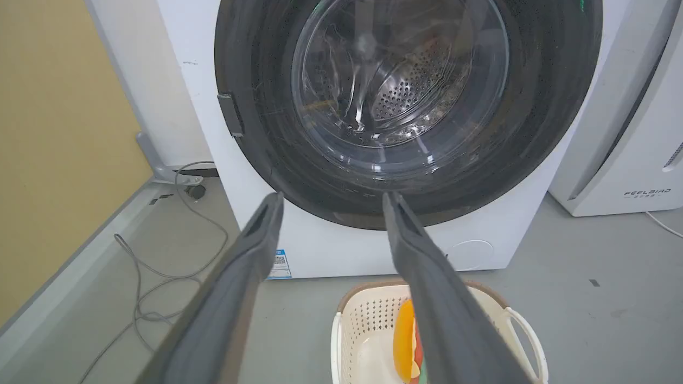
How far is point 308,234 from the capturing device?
56.1 cm

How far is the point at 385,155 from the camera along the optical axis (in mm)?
484

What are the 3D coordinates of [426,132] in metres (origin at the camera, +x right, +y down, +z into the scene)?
(0.149, -0.106, 0.466)

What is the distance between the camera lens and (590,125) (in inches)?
27.12

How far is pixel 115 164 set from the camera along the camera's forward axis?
84.7 centimetres

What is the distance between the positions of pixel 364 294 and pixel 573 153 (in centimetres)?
75.0

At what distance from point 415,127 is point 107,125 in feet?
3.118

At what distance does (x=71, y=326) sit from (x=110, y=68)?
76.4cm

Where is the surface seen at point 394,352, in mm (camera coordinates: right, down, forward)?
(96, 294, 489)

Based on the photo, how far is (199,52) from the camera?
1.128 ft

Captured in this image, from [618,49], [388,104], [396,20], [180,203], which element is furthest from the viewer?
[180,203]

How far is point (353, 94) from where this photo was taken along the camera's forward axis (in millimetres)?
427

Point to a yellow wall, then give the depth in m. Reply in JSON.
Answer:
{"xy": [54, 130], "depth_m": 0.661}

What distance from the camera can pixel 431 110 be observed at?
1.470 feet

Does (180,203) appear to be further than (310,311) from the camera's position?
Yes

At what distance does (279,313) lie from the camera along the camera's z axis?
63.1cm

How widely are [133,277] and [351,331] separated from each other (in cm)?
65.5

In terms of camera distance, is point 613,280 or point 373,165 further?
point 613,280
